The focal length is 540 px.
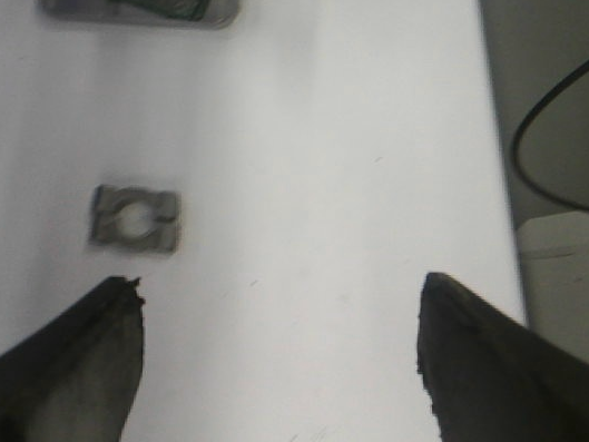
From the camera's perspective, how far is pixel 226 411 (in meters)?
0.320

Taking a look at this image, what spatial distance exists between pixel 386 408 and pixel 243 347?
8.9cm

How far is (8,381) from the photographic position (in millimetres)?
73

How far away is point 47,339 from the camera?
0.086m

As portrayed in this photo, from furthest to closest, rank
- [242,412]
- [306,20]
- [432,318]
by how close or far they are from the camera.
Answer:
1. [306,20]
2. [242,412]
3. [432,318]

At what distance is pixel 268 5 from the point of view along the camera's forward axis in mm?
396

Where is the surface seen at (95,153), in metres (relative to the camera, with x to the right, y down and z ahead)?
(-0.133, -0.045, 0.358)

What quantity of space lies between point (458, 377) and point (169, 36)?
1.140 ft

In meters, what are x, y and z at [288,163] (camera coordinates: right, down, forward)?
(-0.004, -0.039, 0.363)

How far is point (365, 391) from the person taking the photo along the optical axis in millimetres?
327

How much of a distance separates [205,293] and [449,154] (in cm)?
18.4

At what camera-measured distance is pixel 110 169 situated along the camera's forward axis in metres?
0.355

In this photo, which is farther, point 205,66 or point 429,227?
point 205,66

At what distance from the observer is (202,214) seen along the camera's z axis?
350mm

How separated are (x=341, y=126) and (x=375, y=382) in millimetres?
165

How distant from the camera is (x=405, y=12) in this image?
398mm

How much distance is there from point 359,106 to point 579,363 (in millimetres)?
312

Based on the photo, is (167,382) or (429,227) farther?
(429,227)

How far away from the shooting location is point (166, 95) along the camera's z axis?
1.221 ft

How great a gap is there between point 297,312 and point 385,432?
0.269ft

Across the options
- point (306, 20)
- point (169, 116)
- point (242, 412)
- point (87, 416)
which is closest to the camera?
point (87, 416)

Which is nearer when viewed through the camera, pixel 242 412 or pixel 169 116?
pixel 242 412

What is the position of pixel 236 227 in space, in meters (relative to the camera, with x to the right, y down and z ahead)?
(-0.037, 0.004, 0.349)
